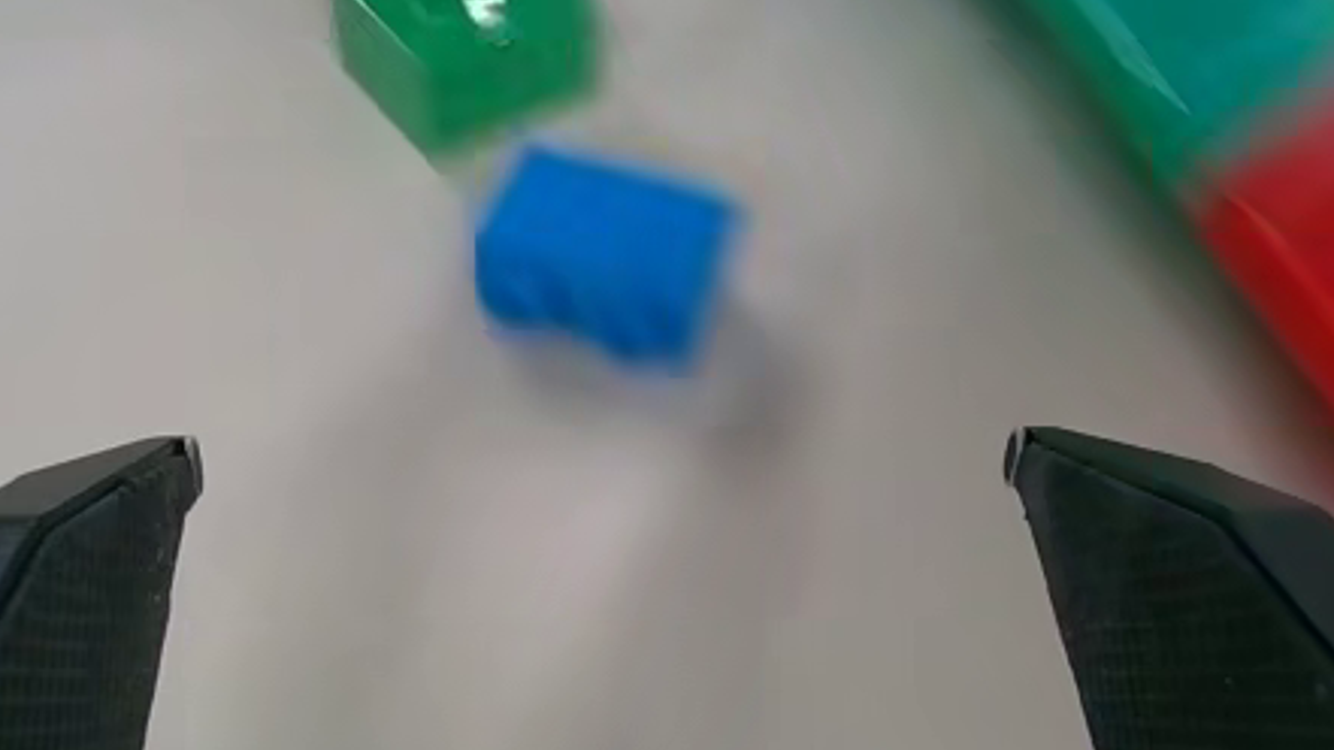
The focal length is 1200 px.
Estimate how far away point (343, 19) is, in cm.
19.6
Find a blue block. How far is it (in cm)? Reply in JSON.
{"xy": [609, 252], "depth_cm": 15.9}
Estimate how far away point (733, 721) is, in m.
0.131
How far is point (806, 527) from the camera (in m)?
0.147
